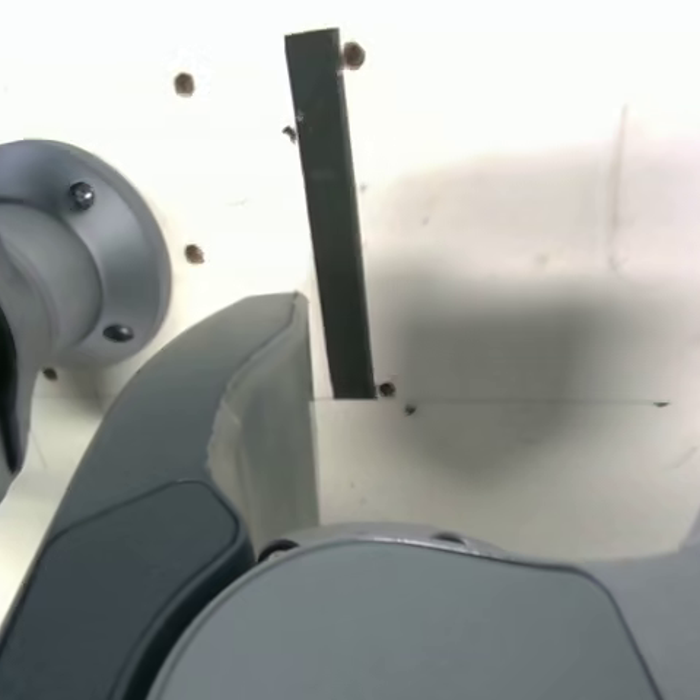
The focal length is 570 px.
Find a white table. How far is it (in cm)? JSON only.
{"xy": [535, 86], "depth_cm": 18.9}
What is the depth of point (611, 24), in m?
0.177
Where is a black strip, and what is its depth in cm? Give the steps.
Location: (330, 219)
Opposite edges: (311, 32), (352, 399)
Size in the image = √((352 - 311)² + (399 - 32)²) = 369 px
Actual size ≈ 14.9 cm
Distance = focal length × actual size / size in the image = 570 × 14.9 / 369 = 23.0 cm
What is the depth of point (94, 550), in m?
0.067
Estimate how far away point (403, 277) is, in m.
0.230
